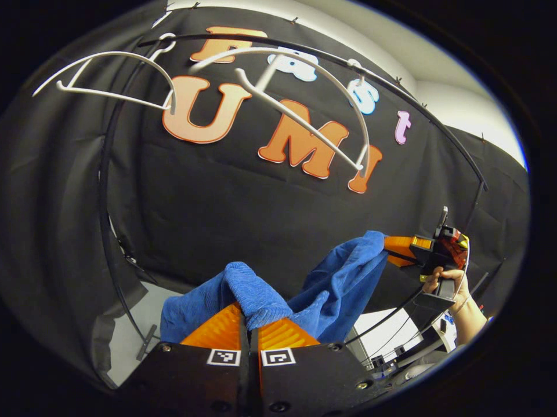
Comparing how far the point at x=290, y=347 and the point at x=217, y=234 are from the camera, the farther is the point at x=217, y=234.
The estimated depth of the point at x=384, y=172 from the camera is 83.1 cm.
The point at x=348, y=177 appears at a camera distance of 79.8 cm.
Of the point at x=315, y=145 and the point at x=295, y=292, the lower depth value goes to the point at x=315, y=145.
